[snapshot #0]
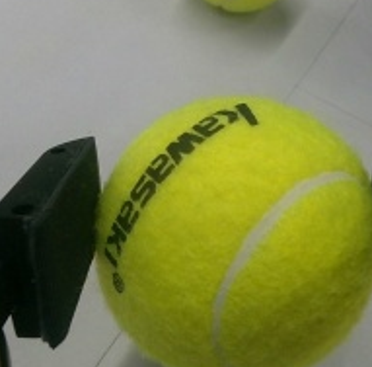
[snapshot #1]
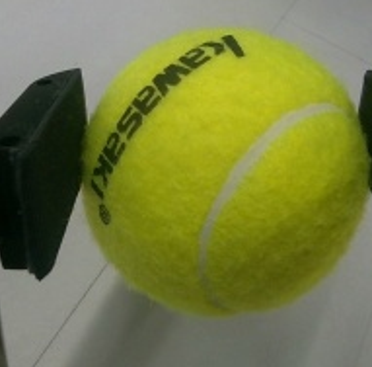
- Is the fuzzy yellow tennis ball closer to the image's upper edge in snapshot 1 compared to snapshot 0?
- yes
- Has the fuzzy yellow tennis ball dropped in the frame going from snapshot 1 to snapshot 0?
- yes
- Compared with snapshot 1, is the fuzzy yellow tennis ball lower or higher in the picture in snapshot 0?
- lower
